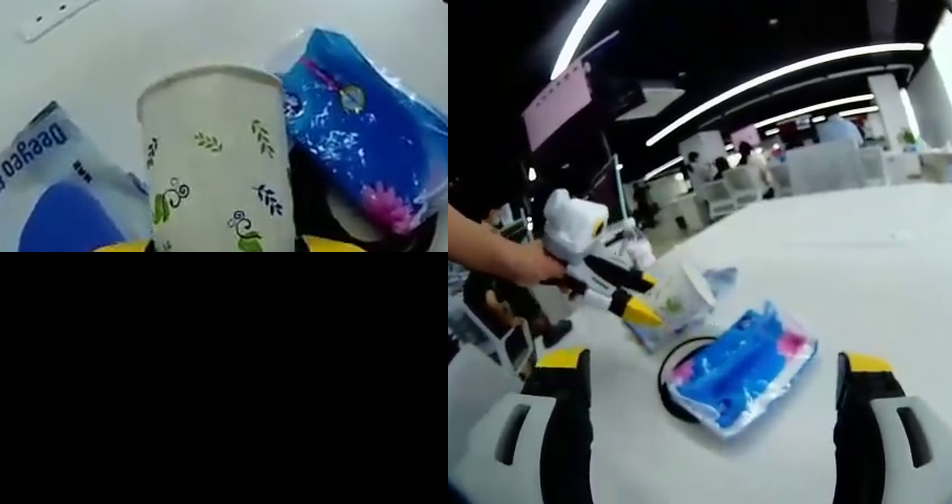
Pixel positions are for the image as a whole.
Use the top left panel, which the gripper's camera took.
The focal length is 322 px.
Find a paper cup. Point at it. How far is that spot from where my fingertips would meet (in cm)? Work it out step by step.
Where the fingertips would meet: at (209, 230), depth: about 12.4 cm
Paper cup: at (213, 181), depth: about 10.0 cm
Forward = object depth - fingertip depth = 10.0 - 12.4 = -2.4 cm
Right of the fingertips: about 0.2 cm
Down from the fingertips: about -2.7 cm
Straight-line distance = sqrt(forward^2 + right^2 + down^2) = sqrt((-2.4)^2 + 0.2^2 + (-2.7)^2) = 3.6 cm
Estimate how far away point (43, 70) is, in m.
0.287
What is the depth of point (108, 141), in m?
0.229
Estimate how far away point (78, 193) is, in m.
0.191
